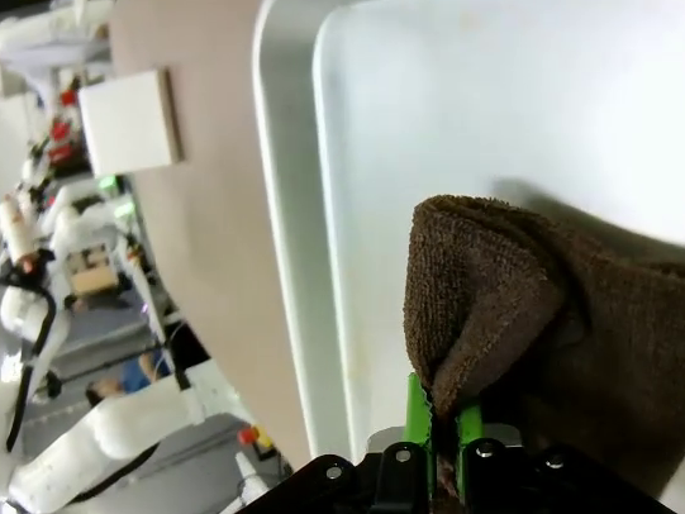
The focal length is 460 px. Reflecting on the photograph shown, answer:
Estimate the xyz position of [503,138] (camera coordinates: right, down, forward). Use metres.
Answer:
(0.049, -0.036, 0.133)

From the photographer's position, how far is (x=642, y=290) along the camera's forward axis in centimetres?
9.3

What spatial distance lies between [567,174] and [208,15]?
290 mm

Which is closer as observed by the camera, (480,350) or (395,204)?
(480,350)

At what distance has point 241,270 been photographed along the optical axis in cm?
40.3

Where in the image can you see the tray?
[334, 141]

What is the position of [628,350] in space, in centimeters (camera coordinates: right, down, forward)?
(7.2, 2.3, 9.9)

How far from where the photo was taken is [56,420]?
134.41 inches

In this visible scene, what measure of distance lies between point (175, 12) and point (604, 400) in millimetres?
430

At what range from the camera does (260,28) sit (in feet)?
0.622

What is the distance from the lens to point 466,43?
13.2 centimetres

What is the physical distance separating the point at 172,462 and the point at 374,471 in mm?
4267

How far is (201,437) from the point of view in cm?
383.7

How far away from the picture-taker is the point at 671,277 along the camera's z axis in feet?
0.289

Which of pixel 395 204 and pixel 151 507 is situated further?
pixel 151 507

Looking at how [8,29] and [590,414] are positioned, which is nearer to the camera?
[590,414]

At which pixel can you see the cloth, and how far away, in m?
(561, 318), 0.109 m

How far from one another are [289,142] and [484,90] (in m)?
0.114

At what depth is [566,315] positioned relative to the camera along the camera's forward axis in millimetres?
108
